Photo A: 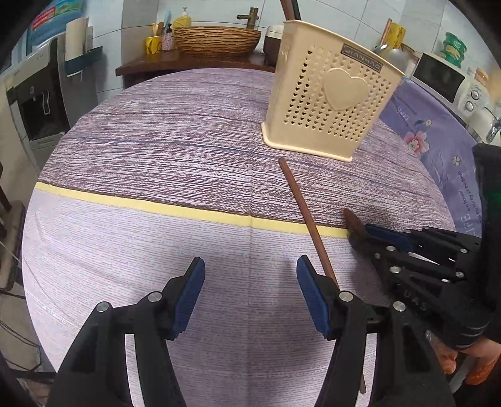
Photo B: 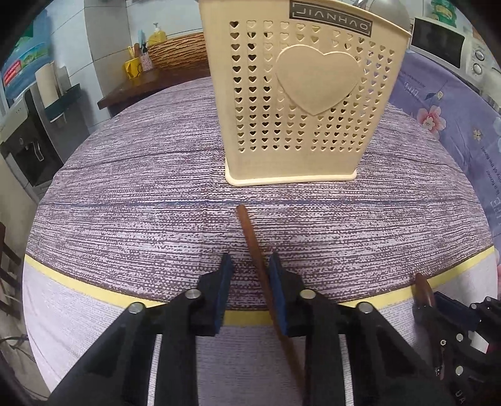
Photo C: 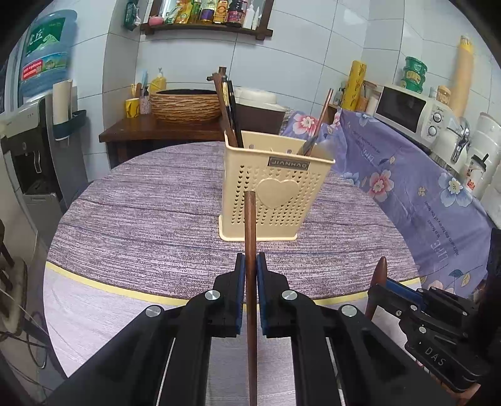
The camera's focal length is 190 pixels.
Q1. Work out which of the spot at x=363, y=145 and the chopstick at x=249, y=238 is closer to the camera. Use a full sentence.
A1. When the spot at x=363, y=145 and the chopstick at x=249, y=238 are compared by distance to the camera, the closer is the chopstick at x=249, y=238.

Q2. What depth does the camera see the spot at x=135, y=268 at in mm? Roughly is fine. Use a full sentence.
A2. The distance between the lens and the spot at x=135, y=268 is 222 mm.

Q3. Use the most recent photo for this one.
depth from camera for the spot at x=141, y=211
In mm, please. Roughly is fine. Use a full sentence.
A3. The spot at x=141, y=211 appears at a camera distance of 307 mm.

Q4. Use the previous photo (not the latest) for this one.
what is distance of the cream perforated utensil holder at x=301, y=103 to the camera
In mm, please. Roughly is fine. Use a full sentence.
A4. Looking through the camera, the cream perforated utensil holder at x=301, y=103 is about 107 mm away.

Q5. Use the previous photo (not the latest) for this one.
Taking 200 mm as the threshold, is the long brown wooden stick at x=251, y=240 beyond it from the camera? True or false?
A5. false

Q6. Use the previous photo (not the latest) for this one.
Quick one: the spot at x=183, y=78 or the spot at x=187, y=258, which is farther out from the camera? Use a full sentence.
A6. Out of the spot at x=187, y=258 and the spot at x=183, y=78, the one further from the camera is the spot at x=183, y=78.

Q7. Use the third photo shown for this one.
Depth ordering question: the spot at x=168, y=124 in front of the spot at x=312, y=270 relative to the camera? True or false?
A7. false

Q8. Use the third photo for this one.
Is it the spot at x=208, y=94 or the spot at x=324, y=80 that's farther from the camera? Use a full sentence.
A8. Comparing the spot at x=324, y=80 and the spot at x=208, y=94, the more distant object is the spot at x=324, y=80.

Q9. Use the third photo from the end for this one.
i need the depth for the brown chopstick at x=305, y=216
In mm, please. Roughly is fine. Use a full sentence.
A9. The camera's distance to the brown chopstick at x=305, y=216 comes out to 166 mm.

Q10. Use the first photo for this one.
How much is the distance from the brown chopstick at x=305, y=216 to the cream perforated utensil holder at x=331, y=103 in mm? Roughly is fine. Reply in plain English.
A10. Straight-line distance, the brown chopstick at x=305, y=216 to the cream perforated utensil holder at x=331, y=103: 125 mm.

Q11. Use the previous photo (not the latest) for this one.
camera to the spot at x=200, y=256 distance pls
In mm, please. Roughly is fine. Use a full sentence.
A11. The camera's distance to the spot at x=200, y=256 comes out to 131 mm.

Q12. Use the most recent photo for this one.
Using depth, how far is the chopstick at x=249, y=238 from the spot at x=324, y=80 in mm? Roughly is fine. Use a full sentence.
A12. The direct distance between the chopstick at x=249, y=238 and the spot at x=324, y=80 works out to 1364 mm.

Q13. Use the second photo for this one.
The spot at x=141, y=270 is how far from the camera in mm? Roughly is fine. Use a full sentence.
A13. In camera coordinates, the spot at x=141, y=270 has a depth of 123 mm.

